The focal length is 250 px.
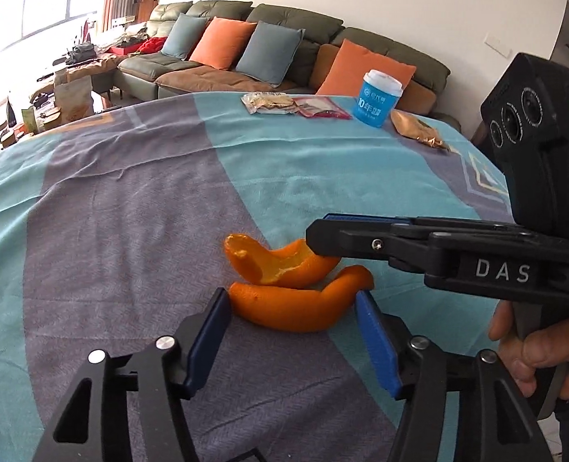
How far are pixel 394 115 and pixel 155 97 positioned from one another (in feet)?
5.162

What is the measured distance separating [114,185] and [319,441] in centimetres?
20.6

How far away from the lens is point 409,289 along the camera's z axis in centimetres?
15.4

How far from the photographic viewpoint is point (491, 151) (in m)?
1.004

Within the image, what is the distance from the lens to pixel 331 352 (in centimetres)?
11.8

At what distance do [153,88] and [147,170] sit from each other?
5.288ft

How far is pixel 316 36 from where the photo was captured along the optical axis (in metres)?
1.196

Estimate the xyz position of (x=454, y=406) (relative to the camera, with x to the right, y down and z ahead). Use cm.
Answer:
(10.3, 10.9, 9.9)

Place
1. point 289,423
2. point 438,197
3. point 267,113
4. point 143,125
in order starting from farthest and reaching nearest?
point 267,113 → point 438,197 → point 143,125 → point 289,423

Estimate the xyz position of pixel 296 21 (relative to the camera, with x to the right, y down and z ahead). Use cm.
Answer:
(6.6, -135.4, 120.3)

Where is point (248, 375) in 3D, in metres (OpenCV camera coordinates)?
(-0.017, 0.067, 0.103)

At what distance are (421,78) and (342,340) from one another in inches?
58.04

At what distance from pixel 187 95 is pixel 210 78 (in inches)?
47.47

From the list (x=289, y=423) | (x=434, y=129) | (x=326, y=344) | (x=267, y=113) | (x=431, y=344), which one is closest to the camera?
(x=431, y=344)

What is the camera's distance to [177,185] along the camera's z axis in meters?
0.170

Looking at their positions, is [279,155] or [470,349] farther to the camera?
[279,155]

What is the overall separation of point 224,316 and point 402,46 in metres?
1.632

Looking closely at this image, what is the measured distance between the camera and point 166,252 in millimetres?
134

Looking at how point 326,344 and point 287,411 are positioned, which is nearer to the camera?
point 287,411

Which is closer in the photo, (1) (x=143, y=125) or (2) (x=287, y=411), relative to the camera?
(2) (x=287, y=411)

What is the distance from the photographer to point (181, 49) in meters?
1.469

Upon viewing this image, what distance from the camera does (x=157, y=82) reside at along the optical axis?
1.222 metres

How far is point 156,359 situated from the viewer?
0.063 m
